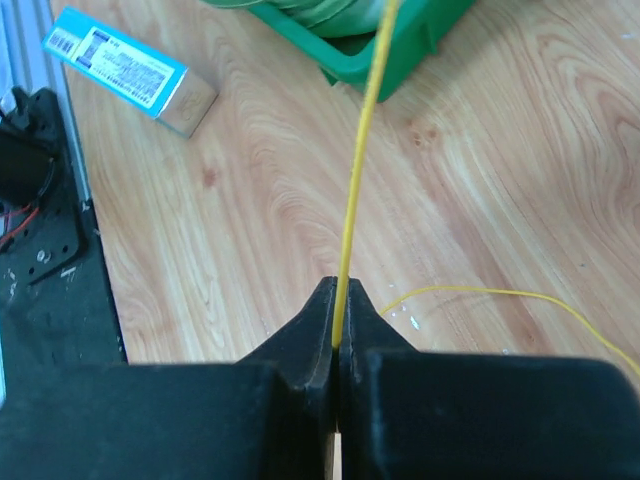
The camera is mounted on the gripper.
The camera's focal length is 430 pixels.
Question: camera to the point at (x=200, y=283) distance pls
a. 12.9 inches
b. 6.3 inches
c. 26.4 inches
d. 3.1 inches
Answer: a.

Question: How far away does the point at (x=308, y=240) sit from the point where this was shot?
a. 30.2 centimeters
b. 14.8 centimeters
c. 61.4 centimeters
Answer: a.

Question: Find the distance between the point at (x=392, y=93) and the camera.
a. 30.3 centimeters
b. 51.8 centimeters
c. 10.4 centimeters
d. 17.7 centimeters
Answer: a.

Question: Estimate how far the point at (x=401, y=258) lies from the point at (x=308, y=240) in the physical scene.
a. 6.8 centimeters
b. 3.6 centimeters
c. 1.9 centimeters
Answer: a.

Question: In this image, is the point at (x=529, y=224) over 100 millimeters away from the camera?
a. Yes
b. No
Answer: a.

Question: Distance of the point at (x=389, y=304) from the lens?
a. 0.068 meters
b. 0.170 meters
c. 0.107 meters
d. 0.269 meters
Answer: d.

